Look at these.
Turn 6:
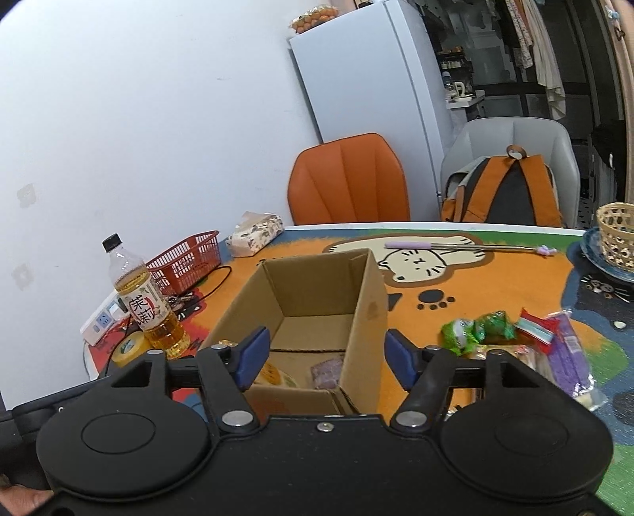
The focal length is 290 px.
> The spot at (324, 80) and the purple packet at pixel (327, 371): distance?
About 1205 mm.
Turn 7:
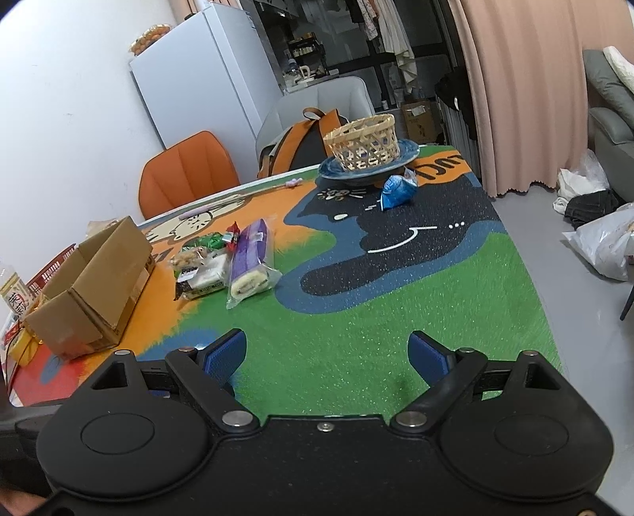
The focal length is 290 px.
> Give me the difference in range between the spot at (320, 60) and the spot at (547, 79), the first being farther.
The spot at (320, 60) is farther by 1594 mm.
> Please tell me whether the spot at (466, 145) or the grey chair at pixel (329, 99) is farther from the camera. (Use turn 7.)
My answer is the spot at (466, 145).
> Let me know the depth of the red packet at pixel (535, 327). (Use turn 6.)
Somewhere near 241 mm.
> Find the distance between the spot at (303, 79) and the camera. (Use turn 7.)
Its depth is about 1895 mm.
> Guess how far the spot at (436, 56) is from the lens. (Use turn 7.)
Estimated at 2428 mm.
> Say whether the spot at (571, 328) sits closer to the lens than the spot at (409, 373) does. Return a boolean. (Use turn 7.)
False
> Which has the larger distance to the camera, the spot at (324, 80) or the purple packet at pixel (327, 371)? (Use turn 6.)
The spot at (324, 80), it's more distant.
